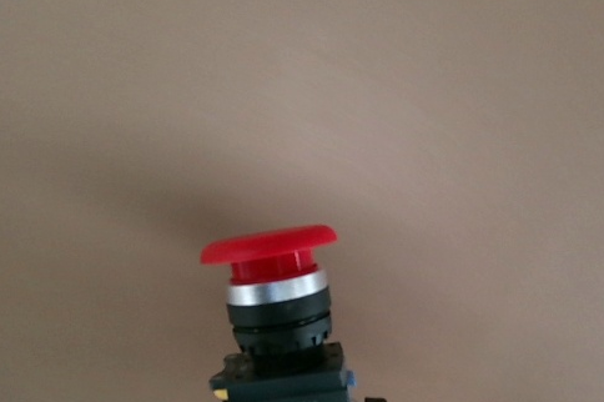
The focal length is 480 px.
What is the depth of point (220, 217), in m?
0.31
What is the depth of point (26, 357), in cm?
31.4
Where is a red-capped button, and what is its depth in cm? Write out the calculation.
Position in the image: (275, 255)
Endpoints: (266, 233), (274, 280)
Size in pixels = √((274 − 266)² + (280 − 233)²) = 48 px
Real size ≈ 1.3 cm
Depth = focal length × real size / size in pixels = 480 × 1.3 / 48 = 13.0 cm
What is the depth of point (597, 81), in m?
0.32
